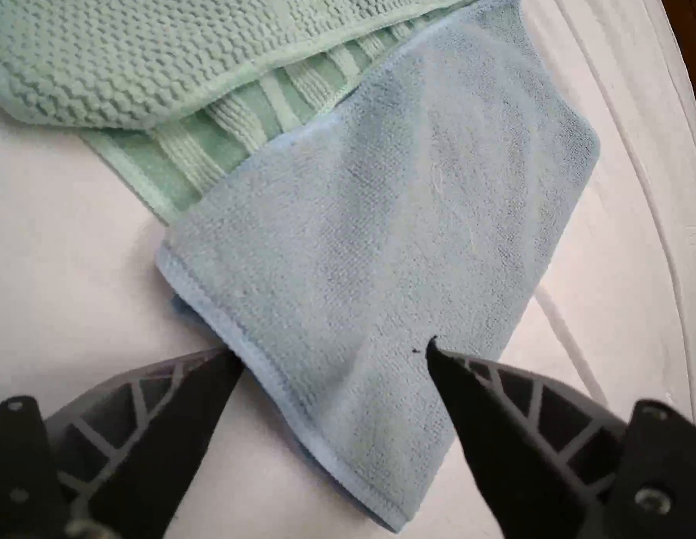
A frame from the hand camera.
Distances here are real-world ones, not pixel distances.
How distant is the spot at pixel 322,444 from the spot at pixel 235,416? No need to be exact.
around 3 cm

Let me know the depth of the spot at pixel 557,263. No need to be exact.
around 24 cm

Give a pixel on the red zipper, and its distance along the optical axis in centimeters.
I can't see the red zipper here.

